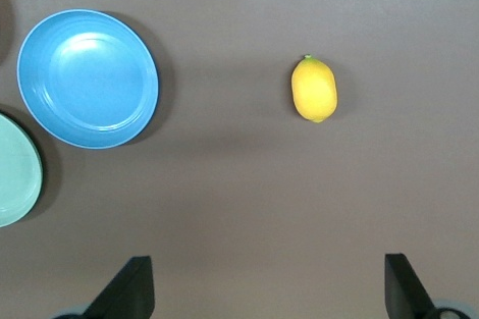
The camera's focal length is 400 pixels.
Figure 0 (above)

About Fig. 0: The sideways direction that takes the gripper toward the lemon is right.
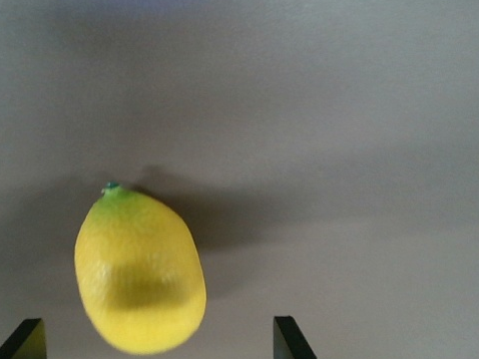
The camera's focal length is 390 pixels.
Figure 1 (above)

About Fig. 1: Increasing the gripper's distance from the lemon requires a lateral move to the right.
